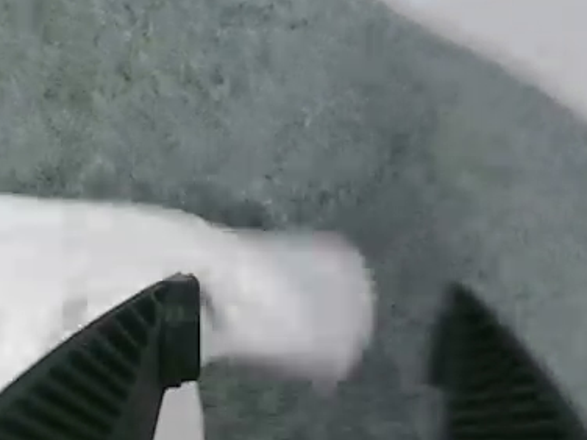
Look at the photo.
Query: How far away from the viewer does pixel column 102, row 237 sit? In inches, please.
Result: 7.2
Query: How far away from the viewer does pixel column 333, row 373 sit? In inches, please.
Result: 8.2
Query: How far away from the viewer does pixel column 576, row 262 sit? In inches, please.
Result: 10.0
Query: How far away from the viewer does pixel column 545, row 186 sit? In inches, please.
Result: 10.1
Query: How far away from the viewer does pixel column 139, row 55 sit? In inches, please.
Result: 8.2
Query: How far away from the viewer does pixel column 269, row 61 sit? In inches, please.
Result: 8.9
